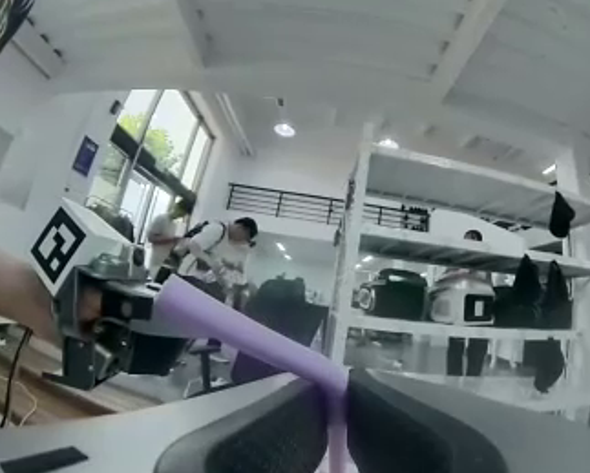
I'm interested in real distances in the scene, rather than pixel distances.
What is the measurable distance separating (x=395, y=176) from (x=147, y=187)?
4.72 m

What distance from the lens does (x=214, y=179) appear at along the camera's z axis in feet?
21.69

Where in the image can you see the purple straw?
(245, 327)

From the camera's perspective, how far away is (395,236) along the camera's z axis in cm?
119.4

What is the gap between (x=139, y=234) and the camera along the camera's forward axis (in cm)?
475.0

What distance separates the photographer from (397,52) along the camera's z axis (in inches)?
67.08

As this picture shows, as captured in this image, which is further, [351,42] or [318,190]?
[318,190]

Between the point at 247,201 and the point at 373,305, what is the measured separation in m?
5.96

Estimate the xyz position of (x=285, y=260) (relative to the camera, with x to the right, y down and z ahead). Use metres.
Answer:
(-0.211, 0.532, 6.230)

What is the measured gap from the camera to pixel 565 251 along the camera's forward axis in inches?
65.39

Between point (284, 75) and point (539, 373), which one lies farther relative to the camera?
point (284, 75)

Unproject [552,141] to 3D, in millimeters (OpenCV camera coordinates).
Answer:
(2224, -858, 1712)

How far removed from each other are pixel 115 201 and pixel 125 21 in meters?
2.92

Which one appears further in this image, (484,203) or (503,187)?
(484,203)

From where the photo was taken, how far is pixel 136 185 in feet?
14.99

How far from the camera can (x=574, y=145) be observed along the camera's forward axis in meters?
1.67

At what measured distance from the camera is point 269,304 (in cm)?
170.2

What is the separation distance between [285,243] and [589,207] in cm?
555.0
